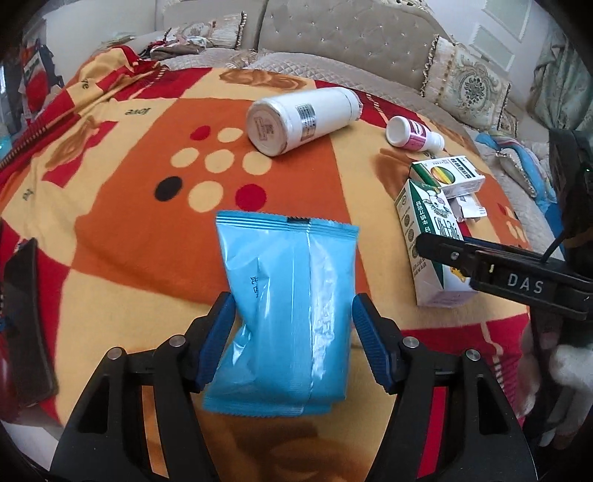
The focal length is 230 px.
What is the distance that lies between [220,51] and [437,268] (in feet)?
4.818

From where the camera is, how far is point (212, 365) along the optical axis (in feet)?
0.254

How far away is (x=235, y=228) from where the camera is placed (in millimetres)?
125

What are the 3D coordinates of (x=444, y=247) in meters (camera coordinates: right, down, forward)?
(0.099, 0.003, 0.126)

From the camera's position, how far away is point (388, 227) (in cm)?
20.7

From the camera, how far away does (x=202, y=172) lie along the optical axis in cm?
20.6

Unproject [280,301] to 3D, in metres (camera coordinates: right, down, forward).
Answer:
(-0.007, 0.030, 0.113)

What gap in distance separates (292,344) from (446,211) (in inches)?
7.20

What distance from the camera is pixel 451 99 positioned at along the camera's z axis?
975 mm

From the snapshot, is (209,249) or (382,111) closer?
(209,249)

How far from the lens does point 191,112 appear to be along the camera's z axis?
0.271 m

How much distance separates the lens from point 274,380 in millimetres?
96

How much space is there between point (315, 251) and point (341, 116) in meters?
0.209

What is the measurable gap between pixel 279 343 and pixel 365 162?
23.8cm

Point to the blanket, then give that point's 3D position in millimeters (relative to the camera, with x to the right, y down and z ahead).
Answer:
(137,110), at (-260, -220, 268)

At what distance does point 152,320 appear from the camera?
125mm

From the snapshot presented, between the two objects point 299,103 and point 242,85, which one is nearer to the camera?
point 299,103

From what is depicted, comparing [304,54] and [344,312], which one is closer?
[344,312]
